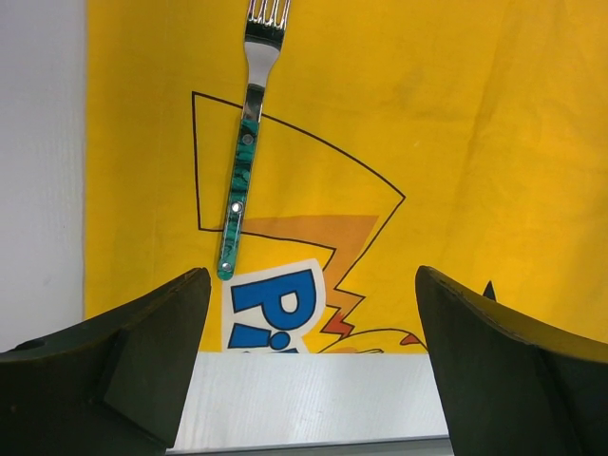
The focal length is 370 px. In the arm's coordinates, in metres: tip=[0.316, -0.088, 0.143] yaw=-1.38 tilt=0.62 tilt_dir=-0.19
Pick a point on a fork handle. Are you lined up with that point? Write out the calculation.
Fork handle: at (250, 127)
Going straight down, the gripper lands at: (268, 205)
Gap right in the image ≈ -0.011 m
Gap up in the image ≈ 0.055 m
Image right, in the arm's axes = (cos(yaw), sin(yaw)) = (cos(-1.38), sin(-1.38)) = (0.190, -0.982)
Image up, in the arm's axes = (-sin(yaw), cos(yaw)) = (0.982, 0.190)
Move = gap right × image right + gap up × image up = -0.011 × (0.190, -0.982) + 0.055 × (0.982, 0.190) = (0.052, 0.021) m
Goal = tip + move = (0.316, -0.088) + (0.052, 0.021) = (0.368, -0.067) m
Length of the move = √(0.052² + 0.021²) = 0.056 m
Lined up (within 0.02 m)? 0.056 ≥ 0.02, so no
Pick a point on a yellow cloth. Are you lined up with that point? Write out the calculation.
Yellow cloth: at (465, 108)
Going straight down, the gripper lands at: (268, 205)
Gap right in the image ≈ 0.149 m
Gap up in the image ≈ 0.066 m
Image right, in the arm's axes = (cos(yaw), sin(yaw)) = (cos(-1.38), sin(-1.38)) = (0.190, -0.982)
Image up, in the arm's axes = (-sin(yaw), cos(yaw)) = (0.982, 0.190)
Move = gap right × image right + gap up × image up = 0.149 × (0.190, -0.982) + 0.066 × (0.982, 0.190) = (0.093, -0.134) m
Goal = tip + move = (0.316, -0.088) + (0.093, -0.134) = (0.409, -0.222) m
Length of the move = √(0.093² + (-0.134)²) = 0.163 m
Lined up (within 0.02 m)? 0.163 ≥ 0.02, so no
